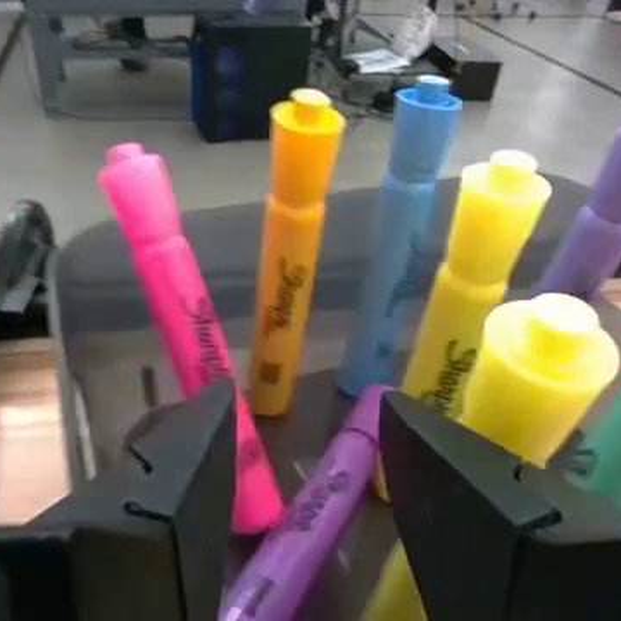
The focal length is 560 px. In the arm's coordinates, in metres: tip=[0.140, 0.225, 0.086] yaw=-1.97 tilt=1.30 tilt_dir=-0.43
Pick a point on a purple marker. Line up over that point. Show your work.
Purple marker: at (268, 589)
Where the gripper would land: (277, 578)
Error right in the image: about -0.002 m
Error up in the image: about -0.003 m
Image right, in the arm's axes = (cos(yaw), sin(yaw)) = (cos(-1.97), sin(-1.97)) = (-0.389, -0.921)
Image up, in the arm's axes = (-sin(yaw), cos(yaw)) = (0.921, -0.389)
Move = error right * image right + error up * image up = -0.002 * (-0.389, -0.921) + (-0.003) * (0.921, -0.389) = (-0.002, 0.003) m
New position = tip + move = (0.140, 0.225) + (-0.002, 0.003) = (0.138, 0.228) m
Distance to move = sqrt((-0.002)^2 + 0.003^2) = 0.004 m
Already lined up (within 0.02 m)? 0.004 < 0.02, so yes
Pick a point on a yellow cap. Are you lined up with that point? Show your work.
Yellow cap: at (307, 135)
Where the gripper would land: (277, 578)
Error right in the image: about -0.001 m
Error up in the image: about 0.066 m
Image right, in the arm's axes = (cos(yaw), sin(yaw)) = (cos(-1.97), sin(-1.97)) = (-0.389, -0.921)
Image up, in the arm's axes = (-sin(yaw), cos(yaw)) = (0.921, -0.389)
Move = error right * image right + error up * image up = -0.001 * (-0.389, -0.921) + 0.066 * (0.921, -0.389) = (0.061, -0.025) m
New position = tip + move = (0.140, 0.225) + (0.061, -0.025) = (0.201, 0.200) m
Distance to move = sqrt(0.061^2 + (-0.025)^2) = 0.066 m
Lined up (within 0.02 m)? 0.066 >= 0.02, so no
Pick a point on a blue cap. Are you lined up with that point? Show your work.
Blue cap: at (425, 114)
Where the gripper would land: (277, 578)
Error right in the image: about 0.033 m
Error up in the image: about 0.079 m
Image right, in the arm's axes = (cos(yaw), sin(yaw)) = (cos(-1.97), sin(-1.97)) = (-0.389, -0.921)
Image up, in the arm's axes = (-sin(yaw), cos(yaw)) = (0.921, -0.389)
Move = error right * image right + error up * image up = 0.033 * (-0.389, -0.921) + 0.079 * (0.921, -0.389) = (0.060, -0.061) m
New position = tip + move = (0.140, 0.225) + (0.060, -0.061) = (0.200, 0.164) m
Distance to move = sqrt(0.060^2 + (-0.061)^2) = 0.086 m
Lined up (within 0.02 m)? 0.086 >= 0.02, so no
